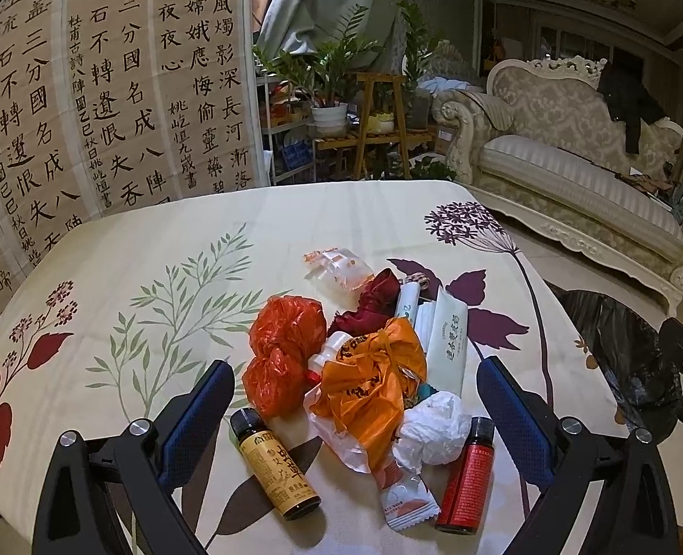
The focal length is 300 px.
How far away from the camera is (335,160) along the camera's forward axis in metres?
1.393

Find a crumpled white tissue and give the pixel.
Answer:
[436, 428]

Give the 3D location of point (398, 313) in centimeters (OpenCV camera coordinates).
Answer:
(4.2, 2.6, 21.4)

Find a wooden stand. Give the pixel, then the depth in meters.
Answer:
[362,127], 1.116 meters

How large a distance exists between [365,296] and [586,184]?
1.494 m

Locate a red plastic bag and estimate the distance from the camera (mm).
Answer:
[284,350], 176 mm

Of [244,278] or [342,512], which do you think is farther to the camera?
[244,278]

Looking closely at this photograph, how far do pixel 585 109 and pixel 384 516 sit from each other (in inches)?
88.44

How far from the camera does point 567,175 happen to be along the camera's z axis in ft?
3.594

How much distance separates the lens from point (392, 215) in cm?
37.1

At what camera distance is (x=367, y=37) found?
1.172 metres

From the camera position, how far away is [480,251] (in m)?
0.304

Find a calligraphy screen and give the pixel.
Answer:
(81, 88)

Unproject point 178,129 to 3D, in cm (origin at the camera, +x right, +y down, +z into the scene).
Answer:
(-52.1, -46.6, 76.5)

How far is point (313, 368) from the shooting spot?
0.183m

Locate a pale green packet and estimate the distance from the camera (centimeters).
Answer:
(448, 337), 19.4 centimeters

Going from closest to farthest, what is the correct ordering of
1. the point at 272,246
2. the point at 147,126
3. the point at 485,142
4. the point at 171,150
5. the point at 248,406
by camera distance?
the point at 248,406
the point at 272,246
the point at 147,126
the point at 171,150
the point at 485,142

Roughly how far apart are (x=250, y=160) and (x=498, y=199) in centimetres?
127.0

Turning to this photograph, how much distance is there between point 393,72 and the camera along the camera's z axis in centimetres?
141.5

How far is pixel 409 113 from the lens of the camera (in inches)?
46.44

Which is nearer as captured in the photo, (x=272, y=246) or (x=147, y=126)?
(x=272, y=246)

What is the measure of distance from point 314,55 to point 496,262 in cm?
126.5

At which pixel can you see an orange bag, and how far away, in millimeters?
(375, 377), 150 millimeters
